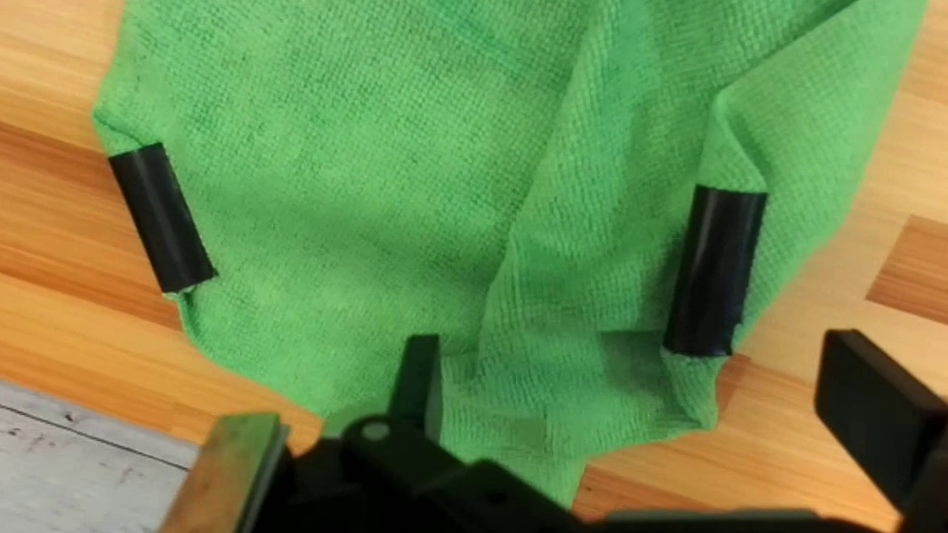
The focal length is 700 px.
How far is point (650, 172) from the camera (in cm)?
20.5
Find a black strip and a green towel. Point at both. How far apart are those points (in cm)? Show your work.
Black strip: at (717, 269), depth ≈ 19.2 cm
Green towel: at (363, 146), depth ≈ 21.8 cm
Difference across the image ≈ 11.0 cm
Depth difference = 21.8 - 19.2 = 2.6 cm
Distance = sqrt(difference across the image^2 + depth difference^2) = sqrt(11.0^2 + 2.6^2) = 11.3 cm
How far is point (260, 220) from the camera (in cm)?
23.2
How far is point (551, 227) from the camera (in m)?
0.207
